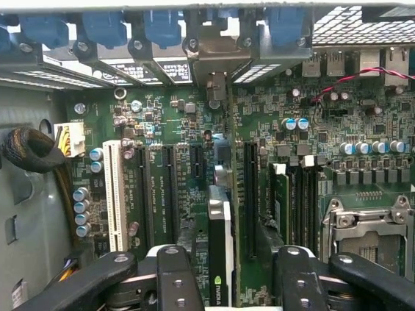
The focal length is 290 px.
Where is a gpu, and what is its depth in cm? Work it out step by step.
Position in the image: (221, 251)
Opposite edges: (208, 245), (232, 245)
Size in the image = 232 - 208 = 24 px
Real size ~ 1.2 cm
Distance from the camera = focal length * real size / size in the image = 290 * 1.2 / 24 = 14.5 cm
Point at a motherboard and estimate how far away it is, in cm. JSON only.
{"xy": [331, 119], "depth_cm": 22.3}
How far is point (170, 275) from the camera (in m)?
0.087
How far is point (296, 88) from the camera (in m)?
0.217
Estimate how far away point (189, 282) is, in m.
0.083
